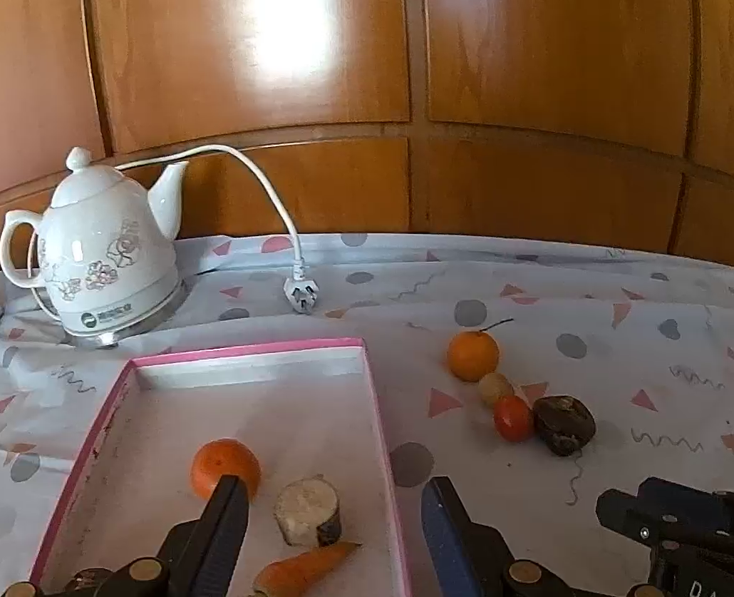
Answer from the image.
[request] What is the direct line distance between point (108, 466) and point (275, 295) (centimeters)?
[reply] That's roughly 24 cm.
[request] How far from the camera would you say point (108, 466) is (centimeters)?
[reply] Estimated at 24 cm.
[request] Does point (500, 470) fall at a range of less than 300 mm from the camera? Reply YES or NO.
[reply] YES
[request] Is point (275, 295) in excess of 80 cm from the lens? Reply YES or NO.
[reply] NO
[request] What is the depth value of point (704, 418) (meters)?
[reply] Around 0.28 m.
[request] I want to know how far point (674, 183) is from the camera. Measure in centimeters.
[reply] Looks like 48 cm.
